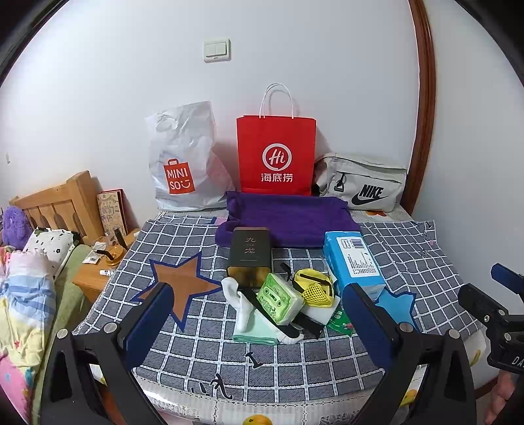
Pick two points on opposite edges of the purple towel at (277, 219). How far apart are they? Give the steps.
Real size ≈ 34.2 cm
Endpoints: (227, 219), (353, 220)
Size in pixels = sqrt((353 - 227)^2 + (220 - 219)^2) = 126 px
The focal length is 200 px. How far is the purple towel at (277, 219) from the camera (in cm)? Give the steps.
Distance = focal length * real size / size in pixels = 200 * 34.2 / 126 = 54.3 cm
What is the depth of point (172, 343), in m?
0.273
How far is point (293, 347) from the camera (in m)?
0.278
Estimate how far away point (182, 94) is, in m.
0.550
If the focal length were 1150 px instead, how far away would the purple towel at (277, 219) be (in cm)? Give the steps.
Distance = focal length * real size / size in pixels = 1150 * 34.2 / 126 = 312.1 cm
